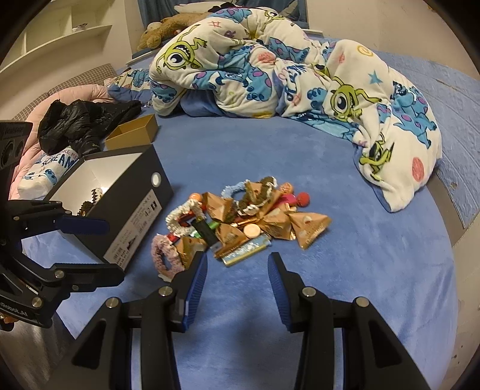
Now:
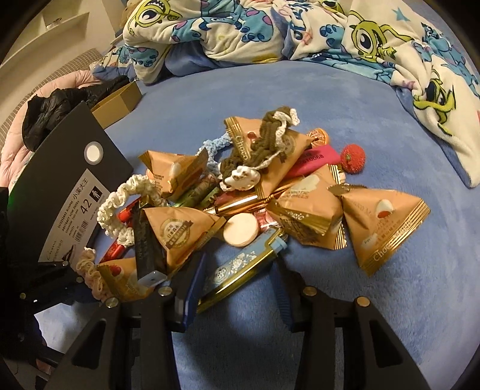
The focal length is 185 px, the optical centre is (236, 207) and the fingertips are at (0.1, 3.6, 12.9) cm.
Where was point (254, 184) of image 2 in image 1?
[256, 212]
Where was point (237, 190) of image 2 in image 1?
[247, 215]
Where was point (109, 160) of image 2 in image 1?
[163, 184]
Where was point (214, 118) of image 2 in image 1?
[227, 168]
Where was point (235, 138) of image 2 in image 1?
[248, 191]
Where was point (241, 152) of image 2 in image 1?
[251, 198]
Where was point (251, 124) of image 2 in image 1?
[256, 185]
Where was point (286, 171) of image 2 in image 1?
[270, 207]
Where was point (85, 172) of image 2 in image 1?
[150, 191]
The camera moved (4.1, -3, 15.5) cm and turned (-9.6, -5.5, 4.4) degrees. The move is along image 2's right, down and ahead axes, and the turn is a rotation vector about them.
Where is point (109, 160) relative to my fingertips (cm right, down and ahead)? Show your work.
Match in image 1: (163, 184)
Lens distortion: too large to triangulate
Depth by eye: about 18.1 cm
Right of the camera: about -15.5 cm
Down from the camera: about -5.7 cm
From the fingertips = (right, down, depth) - fingertips = (-15.5, -5.7, 18.1) - (0.1, 3.6, 12.9) = (-15.6, -9.3, 5.2) cm
If I closed now, would that point be between the fingertips? no
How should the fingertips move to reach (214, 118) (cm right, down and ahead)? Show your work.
Match in image 1: (227, 168)
Lens distortion: too large to triangulate
Depth by eye: about 24.6 cm
Right of the camera: about -3.3 cm
Down from the camera: about -12.8 cm
From the fingertips = (right, down, depth) - fingertips = (-3.3, -12.8, 24.6) - (0.1, 3.6, 12.9) = (-3.4, -16.4, 11.7) cm
If I closed now, would that point be between the fingertips? no
